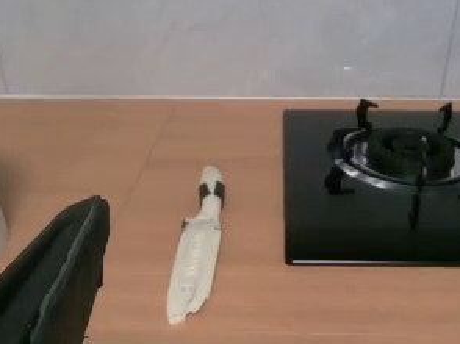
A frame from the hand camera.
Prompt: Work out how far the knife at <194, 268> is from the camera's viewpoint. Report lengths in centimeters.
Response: 48.2cm

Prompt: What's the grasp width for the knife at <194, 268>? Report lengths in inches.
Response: 1.6in

